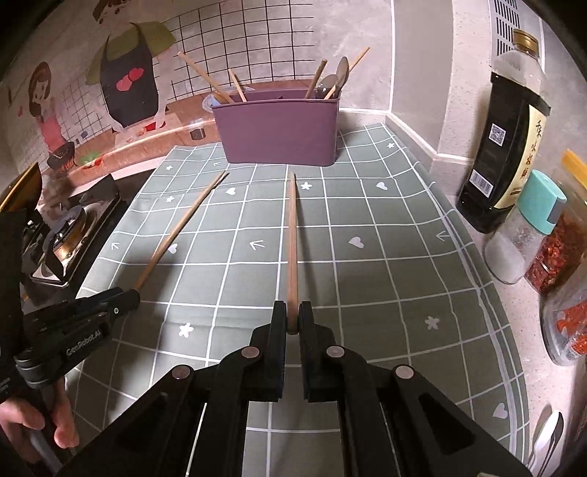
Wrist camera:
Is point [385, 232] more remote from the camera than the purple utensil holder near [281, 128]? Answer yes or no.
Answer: no
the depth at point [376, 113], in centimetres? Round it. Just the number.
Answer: 36
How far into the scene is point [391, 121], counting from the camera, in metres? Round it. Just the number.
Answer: 0.34
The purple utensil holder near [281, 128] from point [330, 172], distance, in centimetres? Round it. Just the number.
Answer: 9
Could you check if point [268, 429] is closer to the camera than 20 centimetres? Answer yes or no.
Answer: yes
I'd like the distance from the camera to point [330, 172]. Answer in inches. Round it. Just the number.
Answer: 12
